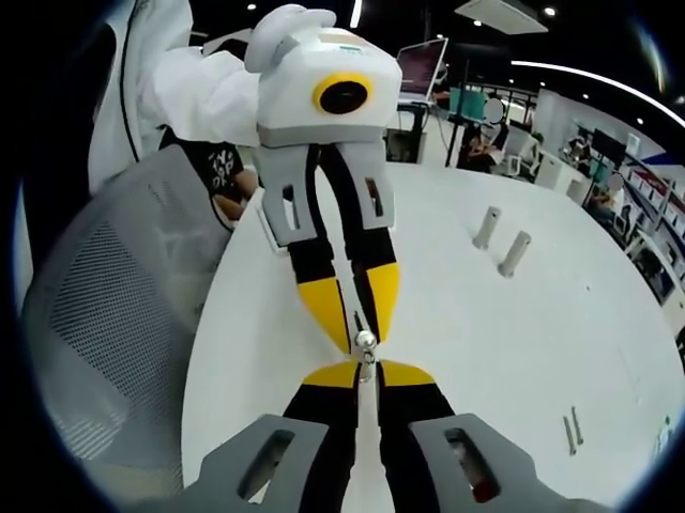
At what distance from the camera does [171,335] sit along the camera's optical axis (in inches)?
6.78

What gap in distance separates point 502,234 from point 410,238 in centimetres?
18.6

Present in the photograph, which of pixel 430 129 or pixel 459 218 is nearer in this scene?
pixel 459 218

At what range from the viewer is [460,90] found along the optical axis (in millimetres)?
1247

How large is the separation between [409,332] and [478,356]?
0.07 m

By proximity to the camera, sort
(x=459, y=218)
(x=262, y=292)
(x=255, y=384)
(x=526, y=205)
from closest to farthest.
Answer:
1. (x=255, y=384)
2. (x=262, y=292)
3. (x=459, y=218)
4. (x=526, y=205)

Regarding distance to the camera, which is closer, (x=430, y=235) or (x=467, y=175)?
(x=430, y=235)

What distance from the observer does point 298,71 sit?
0.221ft

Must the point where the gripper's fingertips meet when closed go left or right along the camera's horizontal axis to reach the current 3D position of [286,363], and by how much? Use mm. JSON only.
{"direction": "left", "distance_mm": 64}

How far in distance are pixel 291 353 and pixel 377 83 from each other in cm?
20.0

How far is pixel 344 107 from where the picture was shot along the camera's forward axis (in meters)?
0.09

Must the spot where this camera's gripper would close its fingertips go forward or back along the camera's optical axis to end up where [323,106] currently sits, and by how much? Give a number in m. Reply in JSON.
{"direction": "back", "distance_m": 0.040}

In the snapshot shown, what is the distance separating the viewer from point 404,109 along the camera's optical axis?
61.1 cm

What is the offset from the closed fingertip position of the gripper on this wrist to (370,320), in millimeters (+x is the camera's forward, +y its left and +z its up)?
(5, -4, 28)

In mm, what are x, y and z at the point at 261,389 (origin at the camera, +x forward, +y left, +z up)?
(152, 77, -104)

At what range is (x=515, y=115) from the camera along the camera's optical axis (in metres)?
3.58

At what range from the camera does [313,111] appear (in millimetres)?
90

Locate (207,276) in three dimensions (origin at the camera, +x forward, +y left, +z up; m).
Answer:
(0.247, 0.193, -0.019)

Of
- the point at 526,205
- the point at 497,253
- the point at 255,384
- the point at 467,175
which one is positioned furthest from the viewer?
the point at 467,175

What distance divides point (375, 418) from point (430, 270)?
0.18m

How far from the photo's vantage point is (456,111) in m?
1.39

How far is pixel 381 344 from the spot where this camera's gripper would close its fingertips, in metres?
0.07

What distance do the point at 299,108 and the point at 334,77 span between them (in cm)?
2.4

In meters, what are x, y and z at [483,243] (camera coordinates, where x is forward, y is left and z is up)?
(0.298, -0.187, 0.028)

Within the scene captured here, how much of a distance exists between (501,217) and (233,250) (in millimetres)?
480

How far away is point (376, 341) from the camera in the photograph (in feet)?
0.42

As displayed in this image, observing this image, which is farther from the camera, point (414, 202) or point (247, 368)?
point (414, 202)
